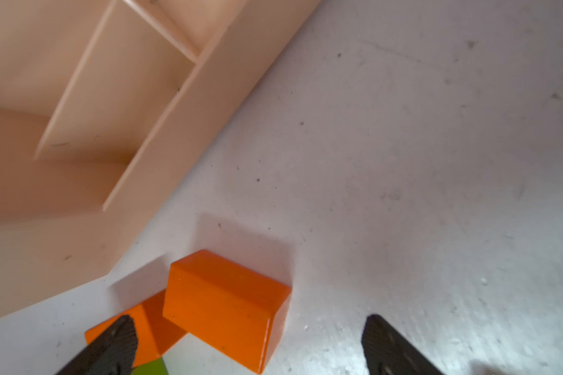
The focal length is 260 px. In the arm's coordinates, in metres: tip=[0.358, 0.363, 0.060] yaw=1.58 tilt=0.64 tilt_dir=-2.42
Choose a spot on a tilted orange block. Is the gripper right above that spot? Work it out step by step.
Tilted orange block: pixel (226, 307)
Going straight down, the gripper lands at: (282, 295)
Gap right in the image ≈ -0.024 m
Gap up in the image ≈ -0.005 m
Image right, in the arm's axes = (cos(yaw), sin(yaw)) = (cos(1.58), sin(1.58)) = (-0.009, 1.000)
Image up, in the arm's axes = (-sin(yaw), cos(yaw)) = (-1.000, -0.009)
Move = gap right · image right + gap up · image up = -0.024 · (-0.009, 1.000) + (-0.005) · (-1.000, -0.009) = (0.005, -0.024) m
Target = tip + move = (0.358, 0.363) + (0.005, -0.024) = (0.363, 0.339) m
Distance to move = √(0.005² + (-0.024)²) = 0.025 m
Lined up (within 0.02 m)? 0.025 ≥ 0.02, so no
